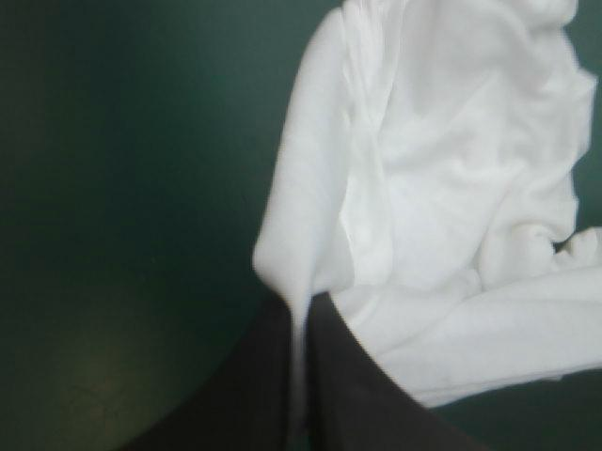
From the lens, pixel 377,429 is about 6.3 cm away.
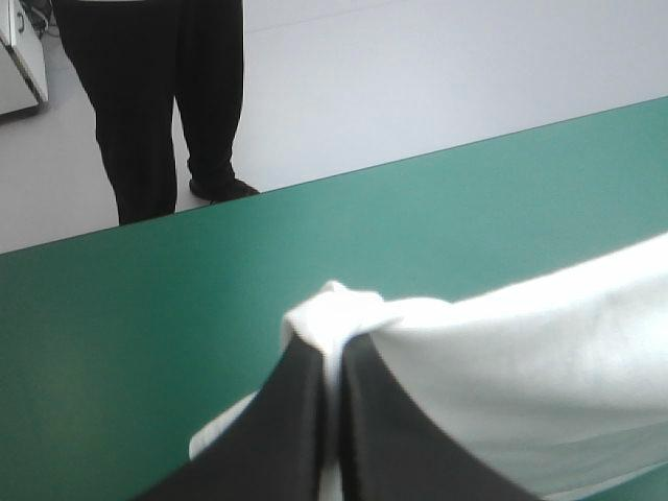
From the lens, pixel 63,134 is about 165.2 cm away.
